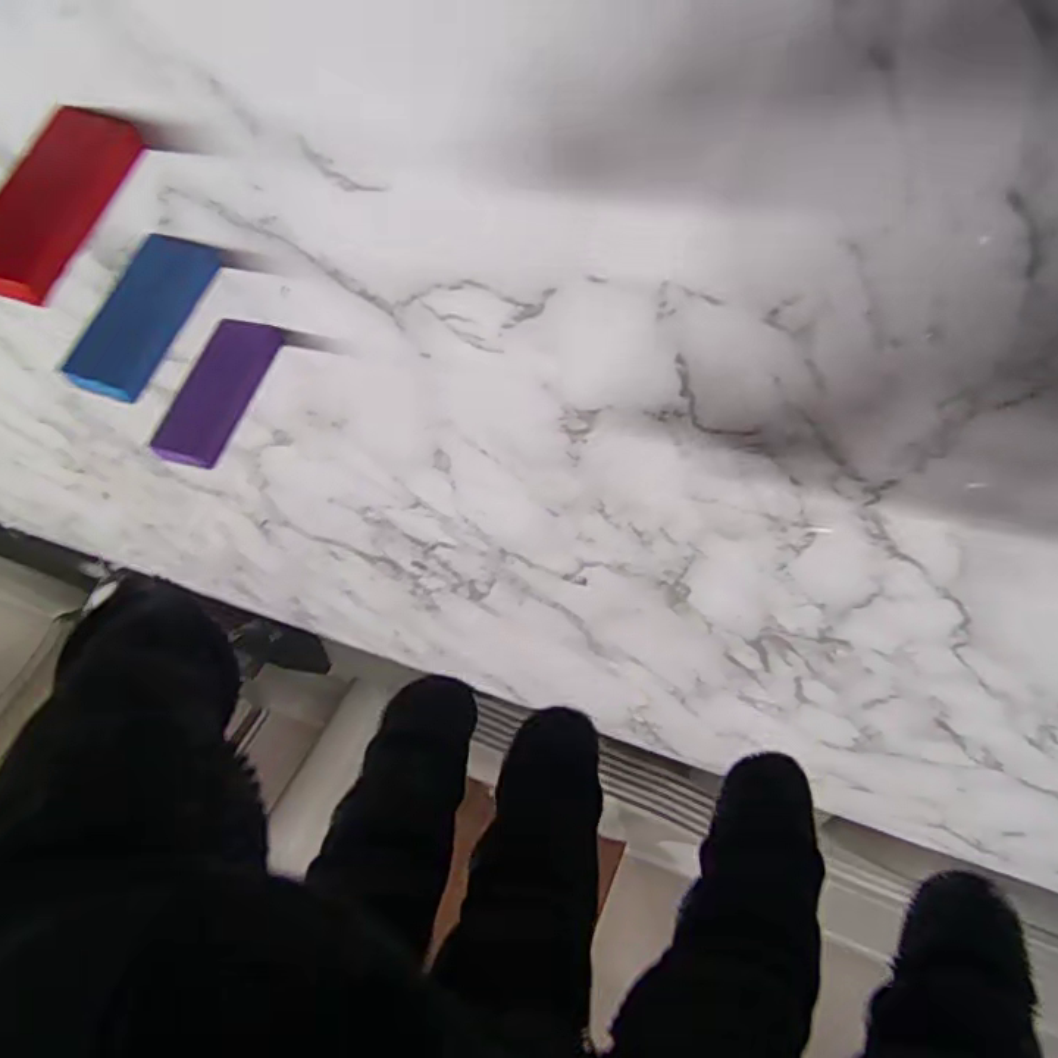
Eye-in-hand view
deeper of the red domino at (37, 222) and the purple domino at (240, 354)	The purple domino.
camera range to the blue domino at (174, 269)	0.19 m.
real length of the blue domino at (174, 269)	0.04 m.
